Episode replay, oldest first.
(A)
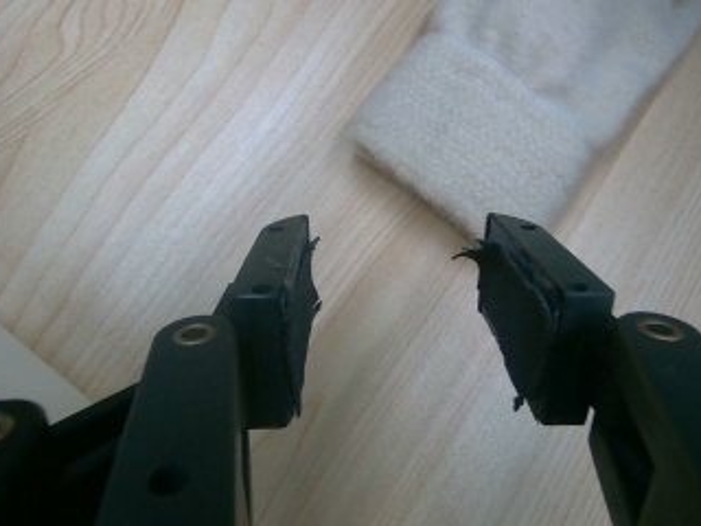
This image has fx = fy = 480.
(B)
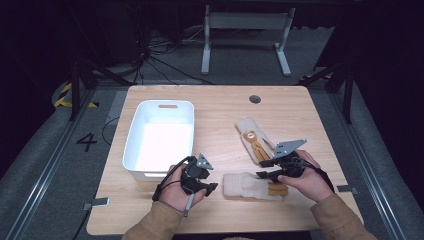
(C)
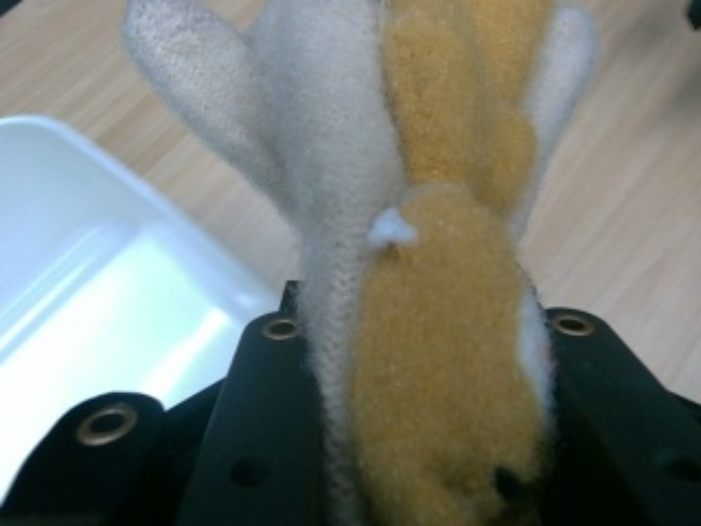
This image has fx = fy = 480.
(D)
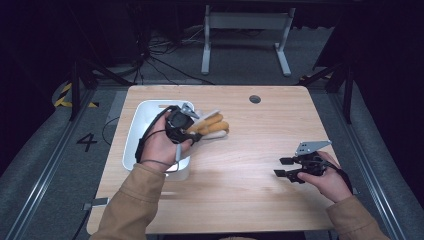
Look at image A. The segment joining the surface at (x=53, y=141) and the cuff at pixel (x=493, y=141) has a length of 6.0 inches.
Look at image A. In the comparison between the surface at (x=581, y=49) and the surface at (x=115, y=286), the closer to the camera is the surface at (x=115, y=286).
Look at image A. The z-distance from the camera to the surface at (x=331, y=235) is 6.5 inches.
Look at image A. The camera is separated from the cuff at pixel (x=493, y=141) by 6.2 inches.
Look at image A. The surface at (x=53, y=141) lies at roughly 6.6 inches from the camera.
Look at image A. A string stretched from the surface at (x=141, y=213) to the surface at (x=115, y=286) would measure 1.0 inches.
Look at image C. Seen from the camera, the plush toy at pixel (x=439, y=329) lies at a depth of 2.6 inches.
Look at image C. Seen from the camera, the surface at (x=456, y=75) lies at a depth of 3.3 inches.
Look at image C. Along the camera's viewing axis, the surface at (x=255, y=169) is 3.7 inches out.
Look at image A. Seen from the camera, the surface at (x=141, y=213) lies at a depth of 6.4 inches.
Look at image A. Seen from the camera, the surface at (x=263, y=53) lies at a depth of 7.3 inches.
